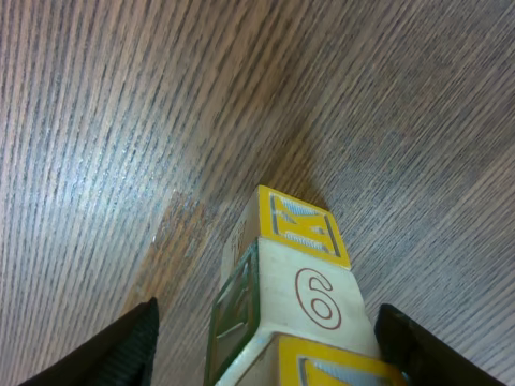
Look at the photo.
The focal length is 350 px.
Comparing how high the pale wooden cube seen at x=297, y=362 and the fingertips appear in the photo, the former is lower.
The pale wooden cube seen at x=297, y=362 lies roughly 3.4 cm from the fingertips.
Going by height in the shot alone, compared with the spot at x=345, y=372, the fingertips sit higher.
